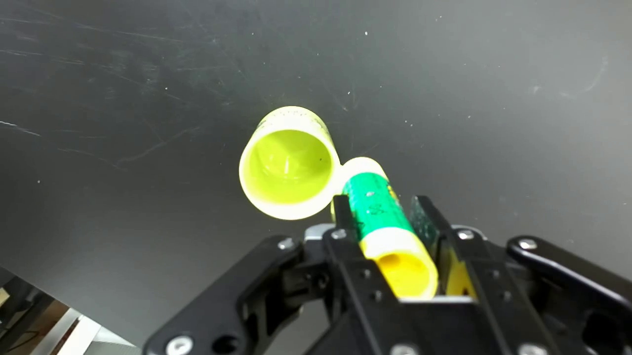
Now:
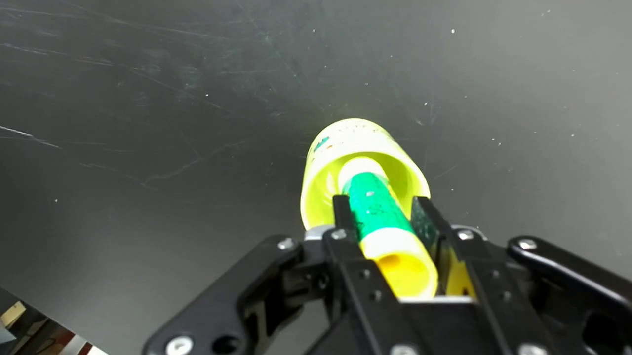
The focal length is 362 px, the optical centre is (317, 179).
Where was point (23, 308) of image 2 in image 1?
[7, 295]
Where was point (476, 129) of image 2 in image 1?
[392, 113]
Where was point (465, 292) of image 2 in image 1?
on the gripper
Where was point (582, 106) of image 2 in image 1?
[475, 93]
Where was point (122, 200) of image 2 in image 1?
[96, 180]
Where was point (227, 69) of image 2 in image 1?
[182, 66]
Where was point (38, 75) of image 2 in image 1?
[20, 73]
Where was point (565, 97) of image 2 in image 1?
[460, 86]
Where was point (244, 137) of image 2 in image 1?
[200, 124]
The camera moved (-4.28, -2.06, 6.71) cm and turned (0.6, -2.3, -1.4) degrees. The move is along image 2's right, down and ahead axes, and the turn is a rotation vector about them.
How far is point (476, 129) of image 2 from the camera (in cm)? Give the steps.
Match in image 1: (392, 113)
Lens distortion: small
Corrected for the turn = (392, 113) rotated by (-0.6, 2.3, 1.4) degrees = (409, 118)
Shift in x = 409 - 476 = -67 px
Pixels from centre = 409 - 317 = 92 px
Depth = (focal length * move right - pixels from centre * move ahead) / shift = (362 * (-4.28) - 92 * 6.71) / (-67) = (-1549.36 - 617.32) / (-67) = -2166.68 / (-67) = 32.3 cm
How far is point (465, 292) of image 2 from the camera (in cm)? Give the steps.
Match in image 1: it moves with the camera, so can't triangulate
Depth: about 10.3 cm
